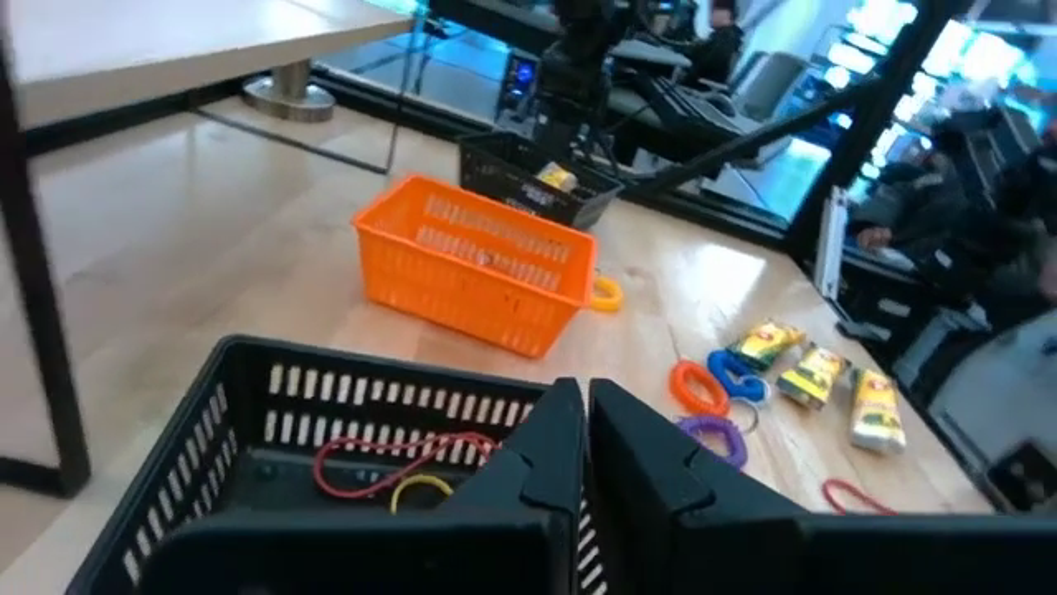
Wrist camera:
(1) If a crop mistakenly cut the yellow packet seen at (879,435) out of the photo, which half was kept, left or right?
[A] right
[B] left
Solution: [B]
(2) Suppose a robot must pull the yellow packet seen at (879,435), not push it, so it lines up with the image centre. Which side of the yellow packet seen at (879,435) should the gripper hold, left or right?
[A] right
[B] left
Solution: [B]
